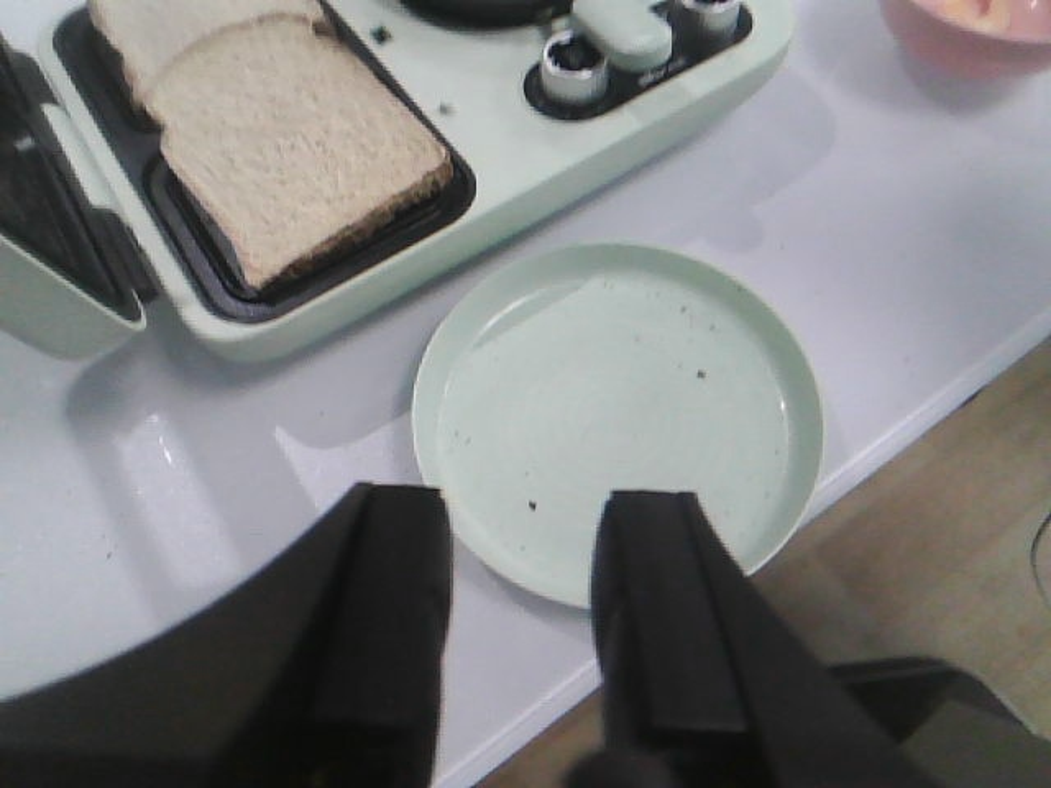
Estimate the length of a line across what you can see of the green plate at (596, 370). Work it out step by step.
Real span ≈ 18.5 cm
Opposite edges: (418, 460), (813, 377)
Apparent span = √((813 − 418)² + (460 − 377)²) = 404 px
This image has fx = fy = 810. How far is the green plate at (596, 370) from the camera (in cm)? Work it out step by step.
Depth = focal length × real span ÷ apparent span = 810 × 18.5 ÷ 404 = 37.1 cm
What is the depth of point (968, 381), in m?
0.390
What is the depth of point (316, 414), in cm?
39.5
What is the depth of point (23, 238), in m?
0.255
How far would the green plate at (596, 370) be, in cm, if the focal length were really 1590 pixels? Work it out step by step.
Depth = focal length × real span ÷ apparent span = 1590 × 18.5 ÷ 404 = 72.8 cm
